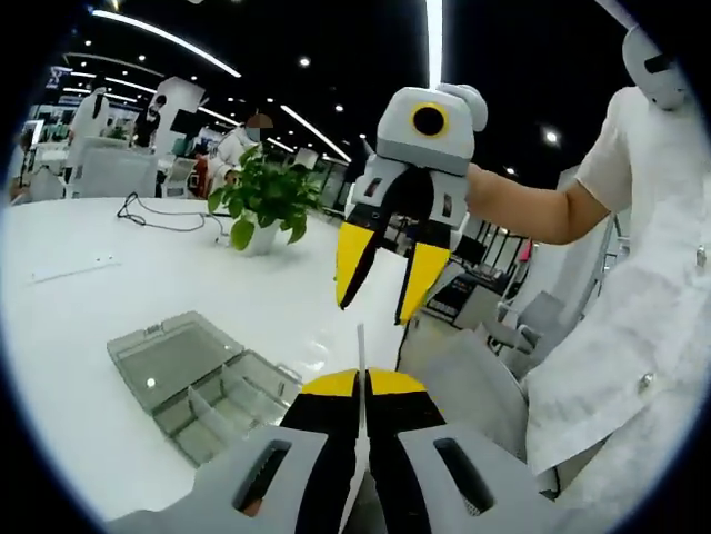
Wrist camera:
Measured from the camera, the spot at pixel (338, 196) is 5.18 m away.
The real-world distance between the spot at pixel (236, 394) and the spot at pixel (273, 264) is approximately 0.49 m.
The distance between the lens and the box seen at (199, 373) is 0.20 m.
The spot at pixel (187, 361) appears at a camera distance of 0.21 m.
